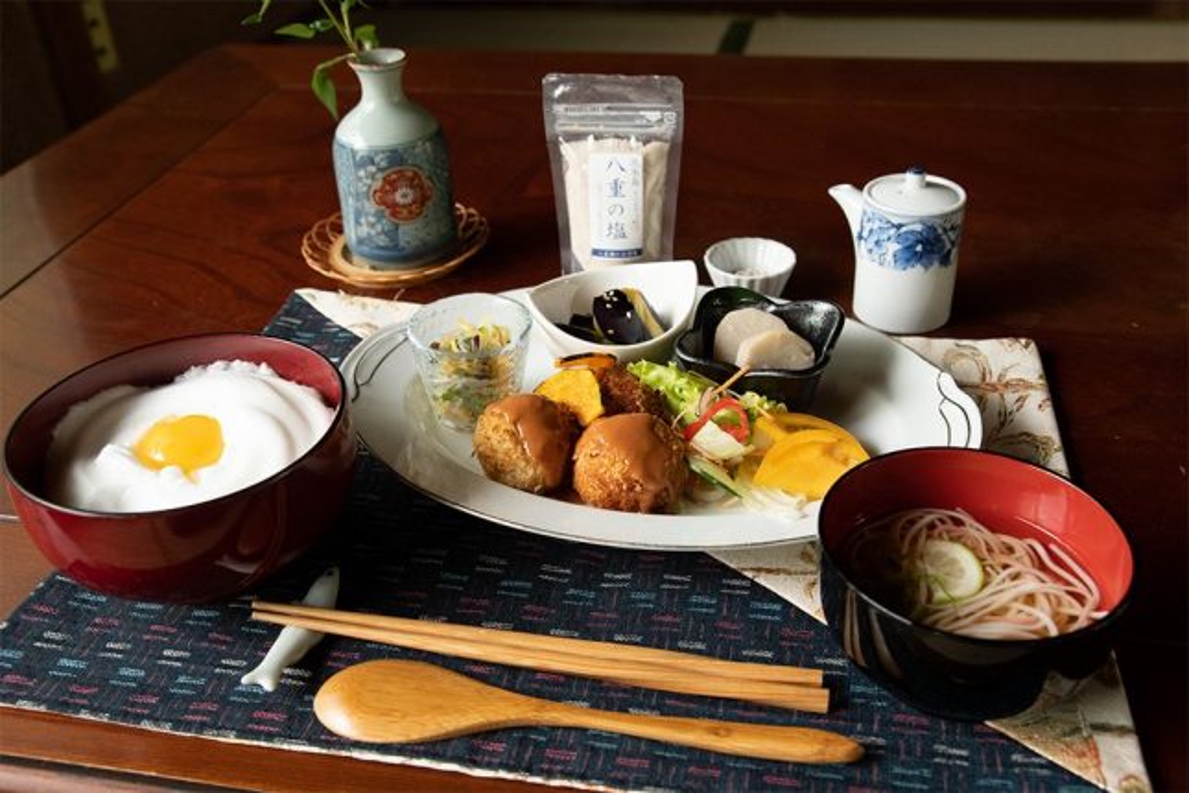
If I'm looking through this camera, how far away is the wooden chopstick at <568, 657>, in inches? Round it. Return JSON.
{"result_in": 26}
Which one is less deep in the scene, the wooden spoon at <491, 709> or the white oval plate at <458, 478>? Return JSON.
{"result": "wooden spoon"}
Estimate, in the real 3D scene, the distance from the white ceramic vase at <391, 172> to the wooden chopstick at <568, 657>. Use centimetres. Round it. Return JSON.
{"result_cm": 38}
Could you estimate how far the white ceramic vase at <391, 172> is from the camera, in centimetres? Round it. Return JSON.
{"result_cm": 94}
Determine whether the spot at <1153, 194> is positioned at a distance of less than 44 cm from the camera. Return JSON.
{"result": false}
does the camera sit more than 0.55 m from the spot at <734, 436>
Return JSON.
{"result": true}
